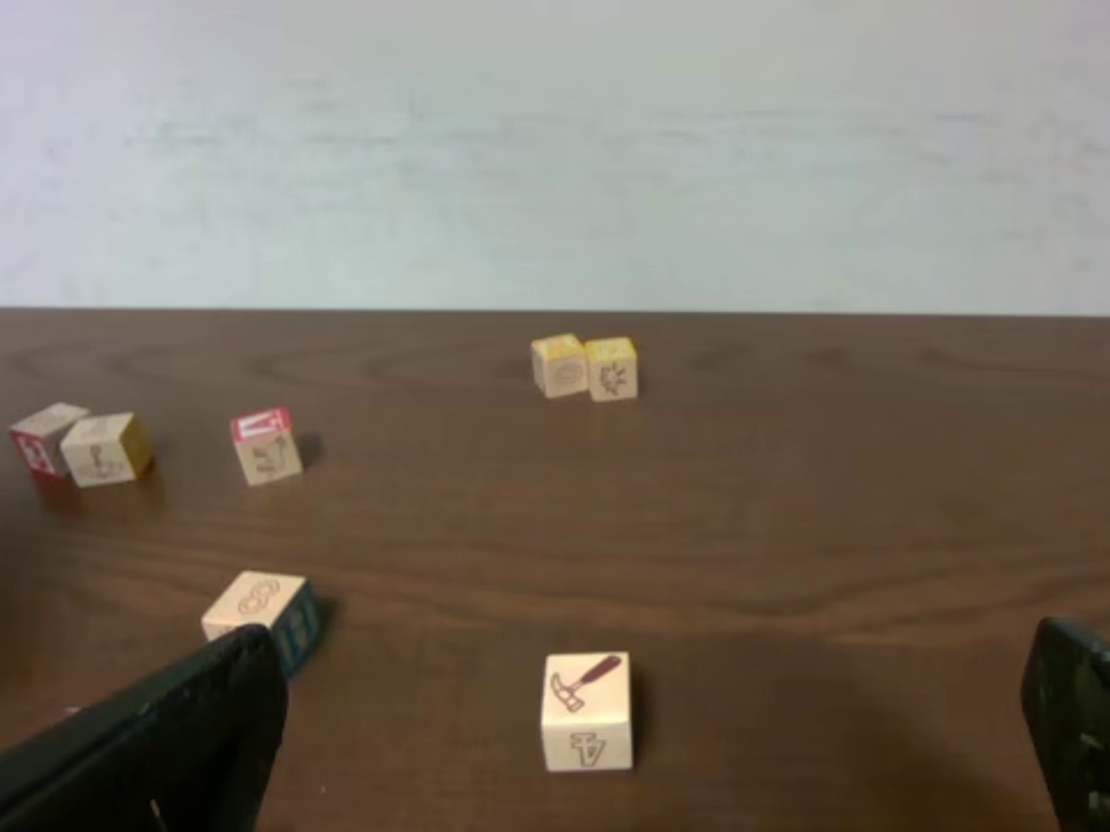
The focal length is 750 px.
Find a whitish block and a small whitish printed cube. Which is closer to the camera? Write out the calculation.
Whitish block: at (107, 449), depth ≈ 40.8 cm
Small whitish printed cube: at (267, 599), depth ≈ 29.6 cm
Depths: 29.6 < 40.8
Answer: small whitish printed cube
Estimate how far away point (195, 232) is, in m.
0.606
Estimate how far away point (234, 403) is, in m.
0.496
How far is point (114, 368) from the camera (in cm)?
54.5
